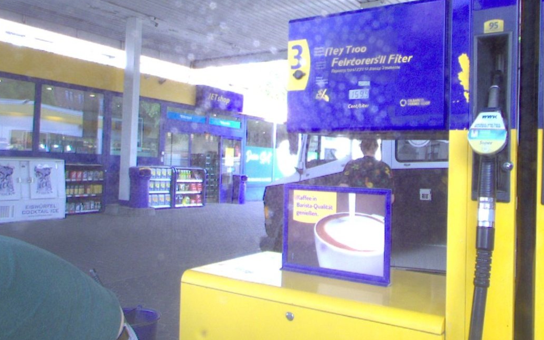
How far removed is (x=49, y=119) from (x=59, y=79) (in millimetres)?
5465

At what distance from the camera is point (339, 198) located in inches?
209

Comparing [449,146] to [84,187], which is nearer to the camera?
[449,146]

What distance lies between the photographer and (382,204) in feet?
16.2

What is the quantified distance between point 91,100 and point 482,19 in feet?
48.5

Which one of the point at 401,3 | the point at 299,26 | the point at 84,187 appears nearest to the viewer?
the point at 401,3

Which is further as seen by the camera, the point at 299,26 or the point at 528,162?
the point at 299,26

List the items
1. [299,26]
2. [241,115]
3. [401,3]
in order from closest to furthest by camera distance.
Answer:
[401,3], [299,26], [241,115]

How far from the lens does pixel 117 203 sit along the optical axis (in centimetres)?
1322

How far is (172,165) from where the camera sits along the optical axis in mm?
15071

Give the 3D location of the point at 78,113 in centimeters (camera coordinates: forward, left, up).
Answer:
(1799, 672, 190)

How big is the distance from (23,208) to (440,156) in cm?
1030

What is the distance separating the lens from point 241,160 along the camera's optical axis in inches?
689

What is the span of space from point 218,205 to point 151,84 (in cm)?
406

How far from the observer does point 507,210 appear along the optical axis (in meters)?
4.88

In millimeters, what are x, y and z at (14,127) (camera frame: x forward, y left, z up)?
(15851, 7895, 1259)

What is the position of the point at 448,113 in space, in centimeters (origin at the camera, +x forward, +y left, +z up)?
(119, -41, 13)

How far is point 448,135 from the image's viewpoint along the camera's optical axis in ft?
3.91

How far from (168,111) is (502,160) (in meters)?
14.0

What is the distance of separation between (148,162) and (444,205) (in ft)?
33.5

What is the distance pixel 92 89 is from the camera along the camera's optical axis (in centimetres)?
1249

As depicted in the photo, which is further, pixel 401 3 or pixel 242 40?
pixel 242 40

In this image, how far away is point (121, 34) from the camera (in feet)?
46.6
